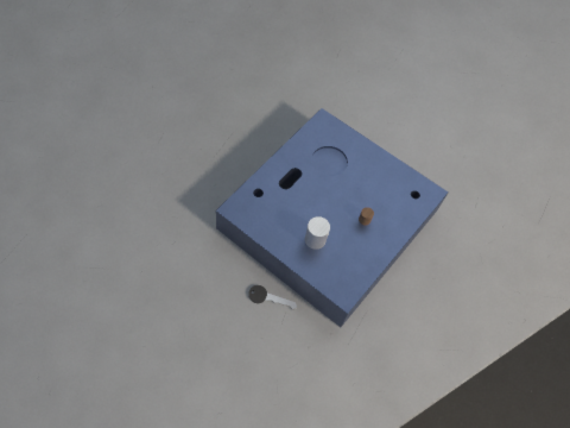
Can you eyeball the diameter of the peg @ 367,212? 0.5 in
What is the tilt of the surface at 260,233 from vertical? 90 degrees
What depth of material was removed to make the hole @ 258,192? 0.6 in
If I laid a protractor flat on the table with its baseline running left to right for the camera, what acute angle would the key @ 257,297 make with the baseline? 9 degrees
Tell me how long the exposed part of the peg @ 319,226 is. 1.1 in
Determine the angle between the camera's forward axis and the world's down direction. 29 degrees
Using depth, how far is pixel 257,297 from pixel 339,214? 4.8 in
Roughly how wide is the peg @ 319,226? 0.9 in
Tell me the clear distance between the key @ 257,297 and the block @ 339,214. 0.4 in
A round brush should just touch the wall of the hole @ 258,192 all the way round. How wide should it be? 0.4 in
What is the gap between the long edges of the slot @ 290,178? 0.6 in
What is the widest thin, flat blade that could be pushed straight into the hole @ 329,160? 1.6 in
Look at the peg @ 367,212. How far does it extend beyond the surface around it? 0.6 in
